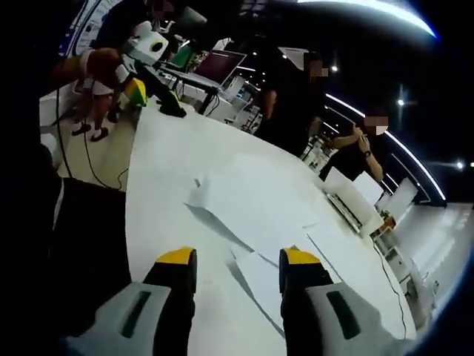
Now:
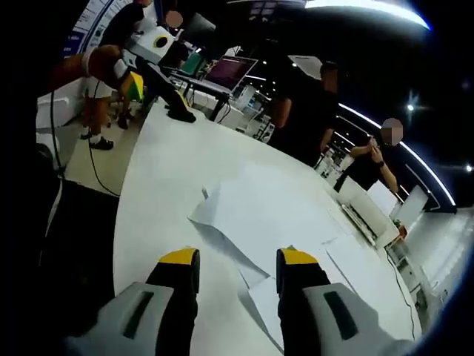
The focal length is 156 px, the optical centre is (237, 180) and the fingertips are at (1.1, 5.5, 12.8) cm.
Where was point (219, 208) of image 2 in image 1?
[211, 195]
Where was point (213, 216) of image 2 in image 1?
[206, 201]
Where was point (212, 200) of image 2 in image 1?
[205, 188]
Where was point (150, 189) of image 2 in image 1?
[151, 180]
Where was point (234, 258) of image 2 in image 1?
[223, 235]
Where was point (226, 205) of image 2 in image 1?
[217, 193]
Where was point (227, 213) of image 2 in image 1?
[217, 198]
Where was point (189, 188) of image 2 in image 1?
[184, 177]
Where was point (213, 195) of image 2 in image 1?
[205, 183]
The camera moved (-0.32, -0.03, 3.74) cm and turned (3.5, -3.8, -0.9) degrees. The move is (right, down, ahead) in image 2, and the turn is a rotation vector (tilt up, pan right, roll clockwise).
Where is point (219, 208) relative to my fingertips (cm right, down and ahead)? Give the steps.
Match in image 1: (211, 195)
Lens distortion: small
Corrected for the turn = (211, 195) rotated by (-3.5, 3.8, 0.9) degrees = (221, 204)
Disparity in y = 204 - 208 = -4 px, too small to triangulate
Depth by eye ≈ 19.5 cm
Right of the camera = (x - centre x) × depth / focal length = (219 - 237) × 19.5 / 156 = -2.2 cm
Down from the camera = (y - centre y) × depth / focal length = (208 - 180) × 19.5 / 156 = 3.5 cm
Offset = (right, down, depth) - fingertips = (-2.2, 3.5, 19.5) - (1.1, 5.5, 12.8) = (-3.3, -2.0, 6.7) cm
Between the fingers? no
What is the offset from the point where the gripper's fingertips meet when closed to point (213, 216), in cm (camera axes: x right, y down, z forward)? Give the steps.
Match in image 1: (206, 201)
Lens distortion: small
Corrected for the turn = (206, 201) rotated by (-3.5, 3.8, 0.9) degrees = (216, 210)
Disparity in y = 210 - 216 = -6 px, too small to triangulate
Depth by eye ≈ 17.7 cm
Right of the camera ≈ -2.8 cm
Down from the camera ≈ 4.3 cm
Offset = (right, down, depth) - fingertips = (-2.8, 4.3, 17.7) - (1.1, 5.5, 12.8) = (-3.9, -1.2, 4.9) cm
Between the fingers? no
